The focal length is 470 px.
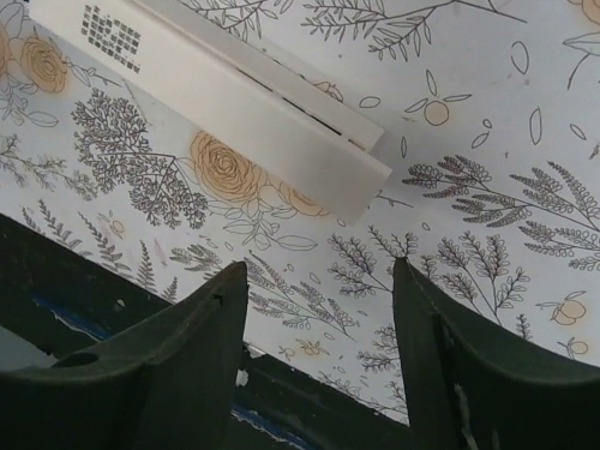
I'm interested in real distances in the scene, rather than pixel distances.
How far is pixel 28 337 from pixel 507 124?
37.6 centimetres

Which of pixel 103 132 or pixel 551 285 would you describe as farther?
pixel 103 132

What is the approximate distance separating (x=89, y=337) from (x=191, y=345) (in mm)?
287

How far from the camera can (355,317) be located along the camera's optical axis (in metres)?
0.236

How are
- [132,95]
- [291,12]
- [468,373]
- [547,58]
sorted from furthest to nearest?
[132,95] → [291,12] → [547,58] → [468,373]

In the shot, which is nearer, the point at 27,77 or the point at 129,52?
the point at 129,52

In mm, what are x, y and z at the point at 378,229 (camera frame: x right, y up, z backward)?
(35, -2, -206)

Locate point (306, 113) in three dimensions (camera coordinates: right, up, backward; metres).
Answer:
(0.003, 0.040, -0.170)

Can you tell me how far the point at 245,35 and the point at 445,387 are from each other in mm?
154

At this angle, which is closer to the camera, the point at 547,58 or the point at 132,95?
the point at 547,58

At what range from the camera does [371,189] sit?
0.547 feet

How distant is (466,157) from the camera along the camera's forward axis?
175mm

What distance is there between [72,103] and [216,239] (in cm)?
9.8

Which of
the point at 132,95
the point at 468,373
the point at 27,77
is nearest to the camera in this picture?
the point at 468,373

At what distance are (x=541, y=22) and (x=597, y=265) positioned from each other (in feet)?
0.308

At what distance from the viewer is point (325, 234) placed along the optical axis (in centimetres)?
21.8

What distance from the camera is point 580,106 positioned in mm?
151

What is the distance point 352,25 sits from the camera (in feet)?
0.549

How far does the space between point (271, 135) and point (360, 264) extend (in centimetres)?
7.9

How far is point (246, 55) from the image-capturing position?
0.179 meters

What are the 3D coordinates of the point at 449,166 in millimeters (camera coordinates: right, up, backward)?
(58, 23, -179)

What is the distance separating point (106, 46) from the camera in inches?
7.15

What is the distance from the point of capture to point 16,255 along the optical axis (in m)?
0.328
